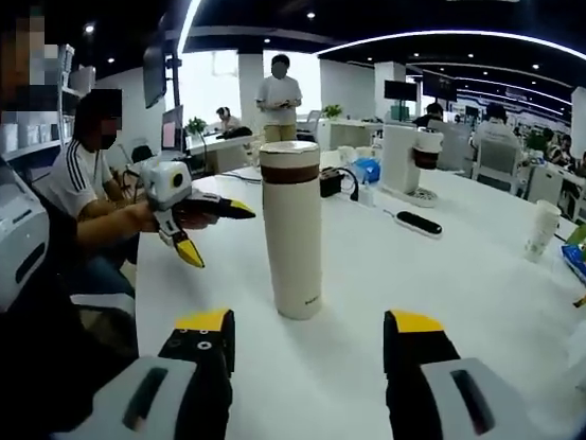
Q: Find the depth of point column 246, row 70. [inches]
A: Around 157.1 inches.
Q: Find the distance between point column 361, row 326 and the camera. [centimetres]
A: Around 27.3 centimetres.
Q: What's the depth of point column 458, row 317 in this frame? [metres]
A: Around 0.243 metres.
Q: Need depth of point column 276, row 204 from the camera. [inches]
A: Around 8.8 inches.
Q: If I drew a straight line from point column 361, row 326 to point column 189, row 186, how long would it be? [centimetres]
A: Around 35.3 centimetres.
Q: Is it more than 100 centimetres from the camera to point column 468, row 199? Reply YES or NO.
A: NO.
